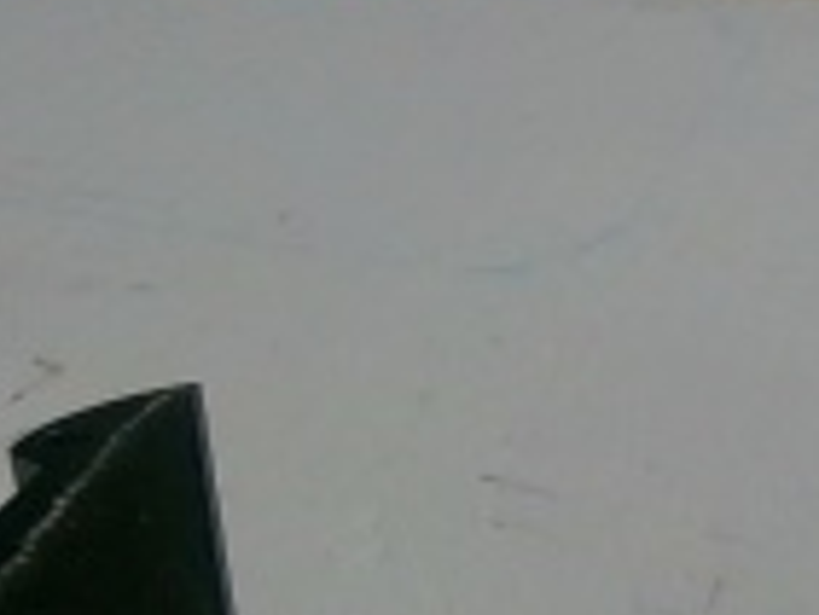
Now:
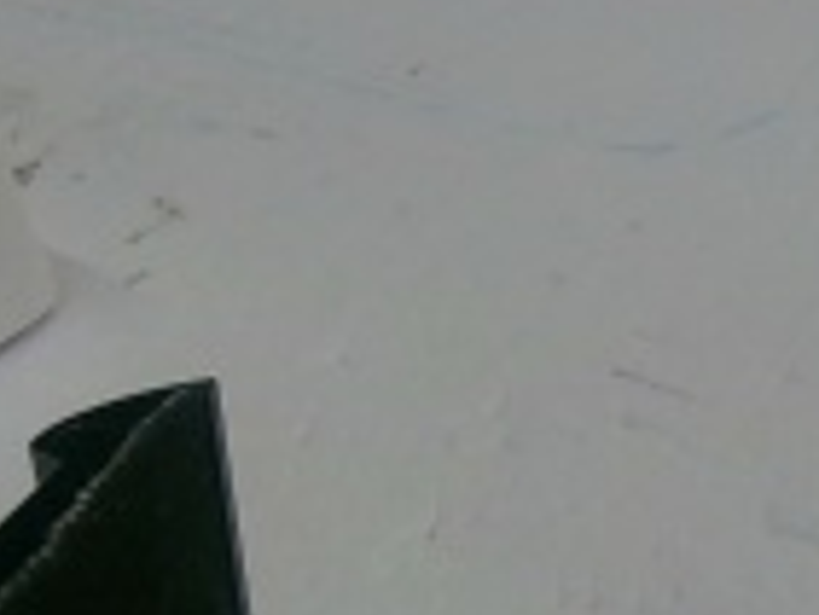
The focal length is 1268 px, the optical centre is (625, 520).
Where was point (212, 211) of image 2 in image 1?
[91, 365]
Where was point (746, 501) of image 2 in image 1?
[612, 585]
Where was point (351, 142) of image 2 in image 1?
[224, 288]
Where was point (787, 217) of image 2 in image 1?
[640, 320]
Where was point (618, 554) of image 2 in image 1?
out of view
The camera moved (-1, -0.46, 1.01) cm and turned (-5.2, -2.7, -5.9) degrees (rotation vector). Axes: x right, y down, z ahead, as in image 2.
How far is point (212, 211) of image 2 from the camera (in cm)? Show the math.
In image 1: (91, 365)
Lens distortion: small
Without the rotation = (91, 365) rotated by (5.2, 2.7, 5.9) degrees = (176, 199)
Disparity in x = 176 − 212 = -36 px
Pixels from centre = 176 − 625 = -449 px
Depth = (focal length × move right − pixels from centre × move ahead) ÷ disparity = (1268 × (-1) − (-449) × 1.01) ÷ (-36) = (-1268 − (-453.49)) ÷ (-36) = -814.51 ÷ (-36) = 22.6 cm
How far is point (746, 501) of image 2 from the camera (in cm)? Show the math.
In image 1: (612, 585)
Lens distortion: small
Without the rotation = (612, 585) rotated by (5.2, 2.7, 5.9) degrees = (671, 471)
Disparity in x = 671 − 746 = -75 px
Pixels from centre = 671 − 625 = 46 px
Depth = (focal length × move right − pixels from centre × move ahead) ÷ disparity = (1268 × (-1) − 46 × 1.01) ÷ (-75) = (-1268 − 46.46) ÷ (-75) = -1314.46 ÷ (-75) = 17.5 cm
